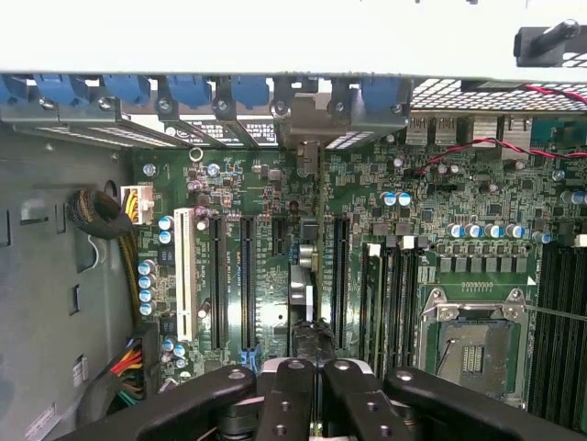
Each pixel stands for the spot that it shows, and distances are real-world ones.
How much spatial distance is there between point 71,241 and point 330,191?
0.495 ft

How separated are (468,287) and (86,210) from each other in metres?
0.237

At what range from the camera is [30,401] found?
15.3 centimetres

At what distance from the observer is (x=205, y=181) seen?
236 millimetres

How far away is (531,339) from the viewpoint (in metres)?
0.250

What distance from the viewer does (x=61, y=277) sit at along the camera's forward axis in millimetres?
173

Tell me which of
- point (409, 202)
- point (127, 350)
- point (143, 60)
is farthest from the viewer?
point (409, 202)

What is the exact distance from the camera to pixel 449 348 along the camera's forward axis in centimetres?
24.9

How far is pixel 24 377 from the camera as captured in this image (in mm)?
149

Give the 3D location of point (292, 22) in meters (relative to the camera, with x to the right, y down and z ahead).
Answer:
(0.000, -0.047, 0.083)

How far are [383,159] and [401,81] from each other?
0.117m

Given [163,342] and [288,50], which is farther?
[163,342]

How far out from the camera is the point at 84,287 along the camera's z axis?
19.3 centimetres

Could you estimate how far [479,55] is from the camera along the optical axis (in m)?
0.085

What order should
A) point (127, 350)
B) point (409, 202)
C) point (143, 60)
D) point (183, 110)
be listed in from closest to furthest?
point (143, 60), point (183, 110), point (127, 350), point (409, 202)

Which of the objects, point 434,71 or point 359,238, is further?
point 359,238

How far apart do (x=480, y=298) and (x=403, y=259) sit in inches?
2.50

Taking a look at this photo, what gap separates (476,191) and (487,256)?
0.045 m

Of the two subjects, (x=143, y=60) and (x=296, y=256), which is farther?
(x=296, y=256)

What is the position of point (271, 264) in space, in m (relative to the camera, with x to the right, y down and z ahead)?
(-0.014, 0.026, 0.242)

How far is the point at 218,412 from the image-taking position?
9.2 cm

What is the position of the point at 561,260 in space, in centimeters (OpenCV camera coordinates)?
(18.3, 2.4, 24.3)
